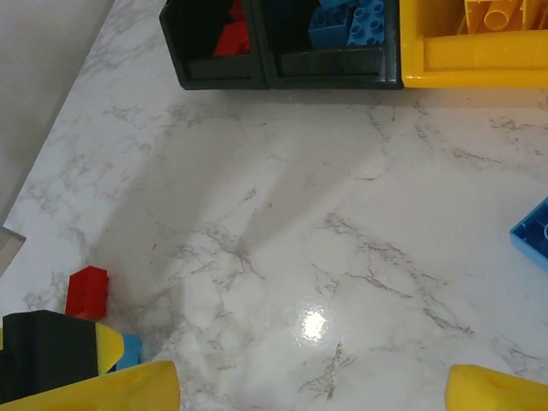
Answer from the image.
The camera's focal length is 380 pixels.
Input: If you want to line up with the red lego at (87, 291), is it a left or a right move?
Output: left
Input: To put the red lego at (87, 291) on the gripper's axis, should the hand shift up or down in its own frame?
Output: down
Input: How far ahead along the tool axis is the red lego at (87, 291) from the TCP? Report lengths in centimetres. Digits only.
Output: 23.2
